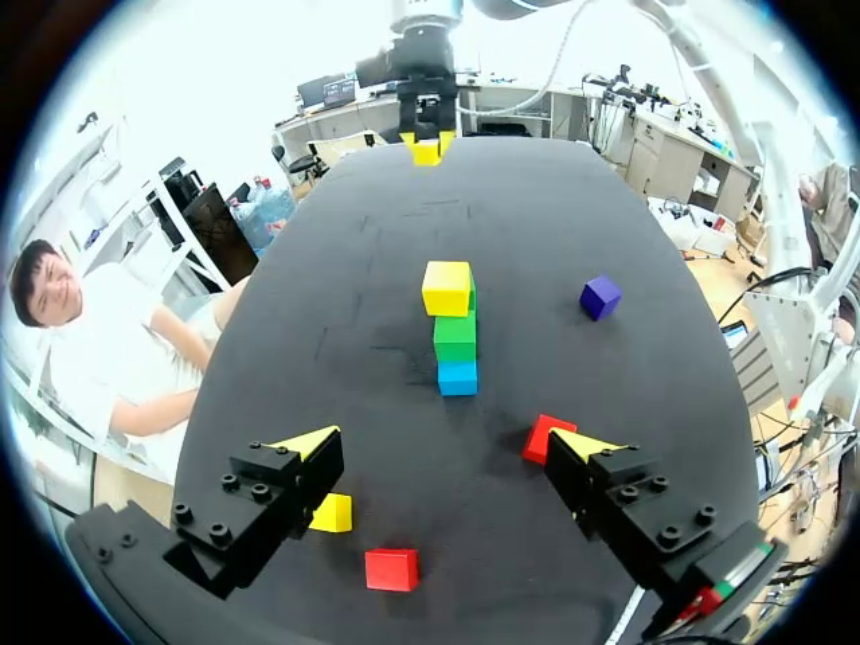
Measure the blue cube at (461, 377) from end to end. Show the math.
True size ≈ 3.0 cm
Edges: (438, 379), (477, 377)
Apparent size = √((477 − 438)² + (379 − 377)²) = 39 px
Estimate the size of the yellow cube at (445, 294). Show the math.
True size ≈ 4.0 cm
Edges: (444, 314), (448, 261)
Apparent size = √((448 − 444)² + (314 − 261)²) = 53 px
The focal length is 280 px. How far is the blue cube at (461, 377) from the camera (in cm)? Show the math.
Distance = focal length × true size ÷ apparent size = 280 × 3.0 ÷ 39 = 21.5 cm
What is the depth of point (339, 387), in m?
0.253
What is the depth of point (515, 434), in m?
0.214
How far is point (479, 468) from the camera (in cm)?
20.1
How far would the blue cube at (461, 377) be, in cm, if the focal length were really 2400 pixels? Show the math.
Distance = focal length × true size ÷ apparent size = 2400 × 3.0 ÷ 39 = 184.6 cm
